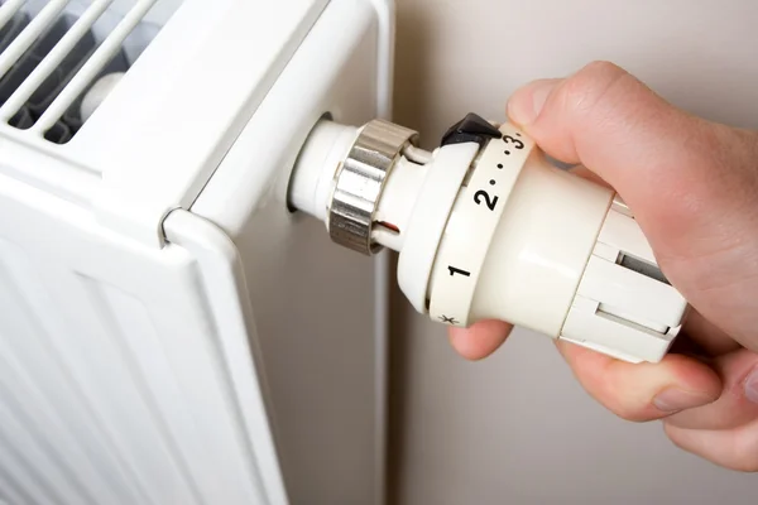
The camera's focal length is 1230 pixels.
What's the distance to the thermostatic radiator valve @ x=490, y=235 from the camera position? A rough figure will do. -> 291 millimetres
The thermostatic radiator valve @ x=490, y=235 — how long is it? A rough figure will do. -> 100 millimetres
To pick up the thermostatic radiator valve @ x=490, y=235, how wide is it across? A rough figure will do. -> 47 millimetres
How far does the numbered dial @ x=475, y=225 extend at its longest? A rough figure will do. -> 50 millimetres
Longest visible extent of the metal ring @ x=365, y=183? A rough figure will do. -> 32 millimetres
Checking: how far is the metal ring @ x=365, y=183 from the numbered dial @ x=475, y=225? A rough figure will do. -> 31 millimetres
